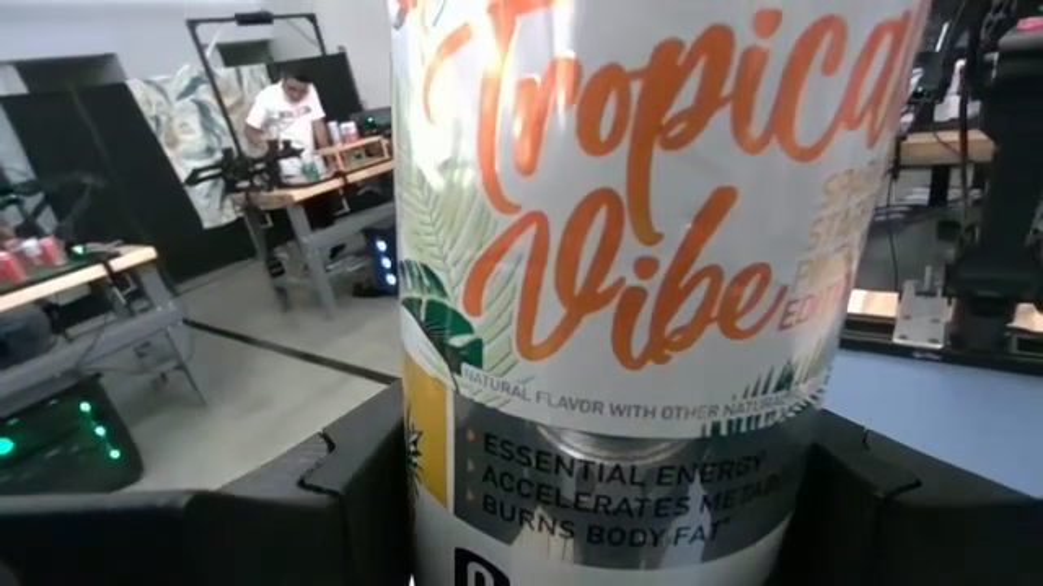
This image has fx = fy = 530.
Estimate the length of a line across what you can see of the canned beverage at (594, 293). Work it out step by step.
True size ≈ 5.3 cm
Endpoints: (400, 293), (848, 293)
Apparent size = 848 - 400 = 448 px
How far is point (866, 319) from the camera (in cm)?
77.2
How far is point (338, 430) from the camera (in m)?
0.075
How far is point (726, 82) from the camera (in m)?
0.047
